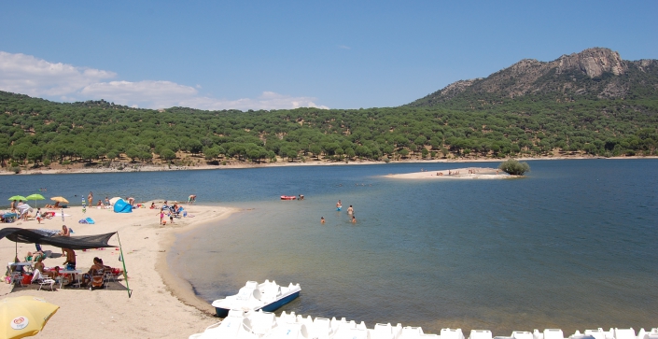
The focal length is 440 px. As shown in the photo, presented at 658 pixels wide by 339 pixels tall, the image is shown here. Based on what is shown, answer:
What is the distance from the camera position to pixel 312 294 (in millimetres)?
16281

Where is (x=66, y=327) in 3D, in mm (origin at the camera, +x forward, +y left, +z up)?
(12000, 7135, -4291)

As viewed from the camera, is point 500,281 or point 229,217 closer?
point 500,281

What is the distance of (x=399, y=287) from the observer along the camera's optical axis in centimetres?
1725

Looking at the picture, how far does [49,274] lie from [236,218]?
19.2m

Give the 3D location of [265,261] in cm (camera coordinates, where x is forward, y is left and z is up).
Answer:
(2109, 303, -442)

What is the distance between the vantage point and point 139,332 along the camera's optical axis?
470 inches

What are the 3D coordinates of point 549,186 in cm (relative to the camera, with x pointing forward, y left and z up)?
(5788, -2890, -220)

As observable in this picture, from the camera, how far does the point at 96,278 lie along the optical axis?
50.3ft

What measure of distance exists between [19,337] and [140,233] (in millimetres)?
19633

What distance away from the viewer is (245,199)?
48.9 metres

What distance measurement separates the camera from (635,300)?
15.7 meters

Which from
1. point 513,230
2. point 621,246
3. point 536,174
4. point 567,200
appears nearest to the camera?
point 621,246

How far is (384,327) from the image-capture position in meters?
10.9

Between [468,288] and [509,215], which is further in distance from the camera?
[509,215]

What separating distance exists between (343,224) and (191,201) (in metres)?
20.7

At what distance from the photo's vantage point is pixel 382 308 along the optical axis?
49.2 feet

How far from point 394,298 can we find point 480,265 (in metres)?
6.58

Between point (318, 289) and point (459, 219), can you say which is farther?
point (459, 219)

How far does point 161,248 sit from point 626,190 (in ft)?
171

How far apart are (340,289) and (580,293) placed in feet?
29.4

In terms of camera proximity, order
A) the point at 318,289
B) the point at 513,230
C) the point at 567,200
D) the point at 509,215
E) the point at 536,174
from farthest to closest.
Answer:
the point at 536,174
the point at 567,200
the point at 509,215
the point at 513,230
the point at 318,289

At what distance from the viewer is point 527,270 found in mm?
19688
